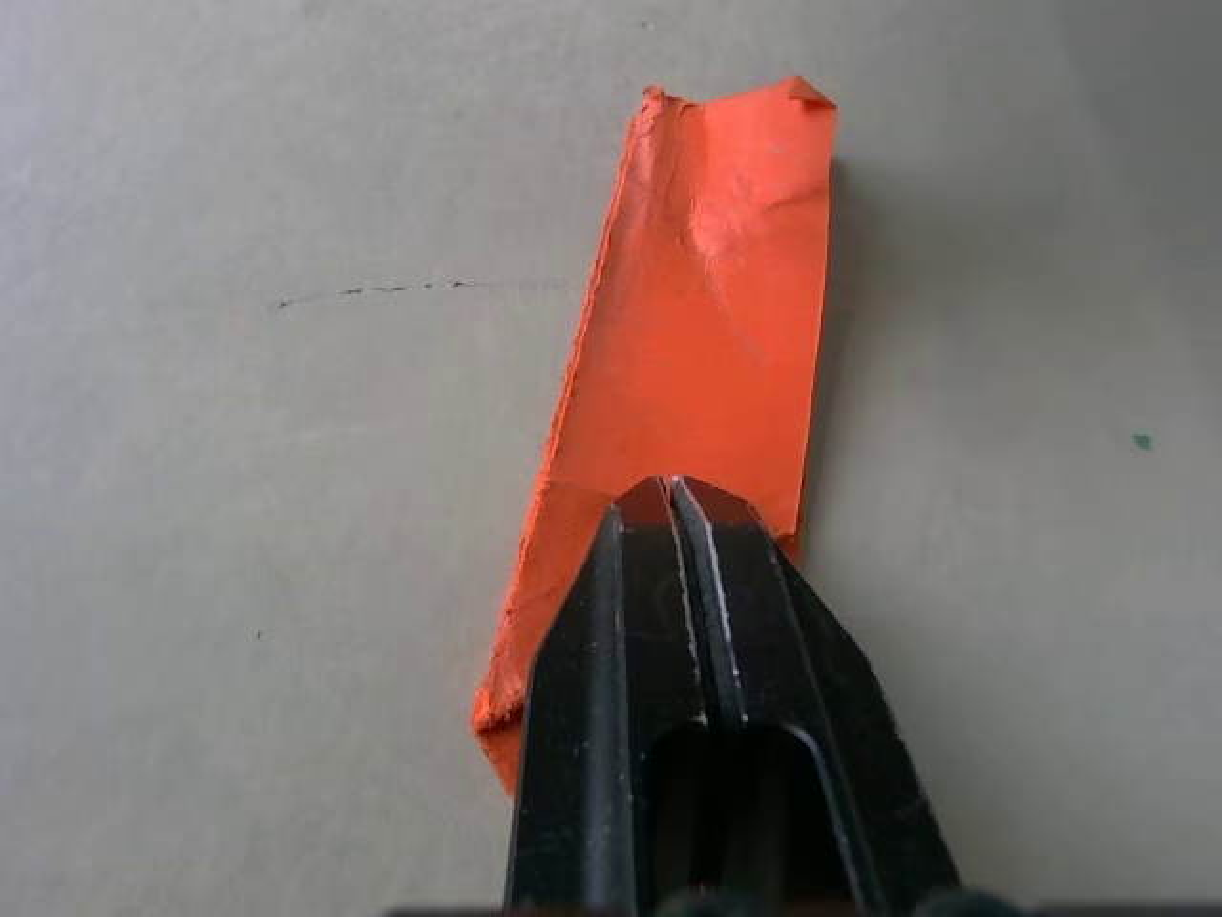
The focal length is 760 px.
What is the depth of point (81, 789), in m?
0.088
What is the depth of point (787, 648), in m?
0.064
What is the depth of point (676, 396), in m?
0.114
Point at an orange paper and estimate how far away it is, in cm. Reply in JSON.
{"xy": [690, 381], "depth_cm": 11.5}
